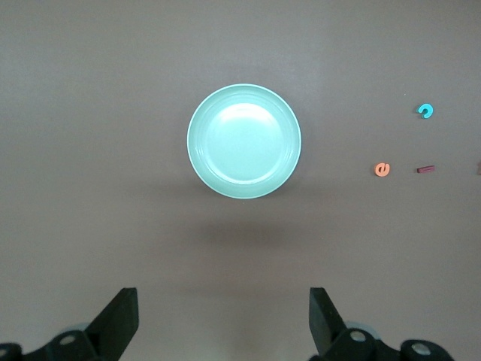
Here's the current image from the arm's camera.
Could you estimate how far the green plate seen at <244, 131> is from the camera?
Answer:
520 mm.
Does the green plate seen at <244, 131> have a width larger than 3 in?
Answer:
Yes.
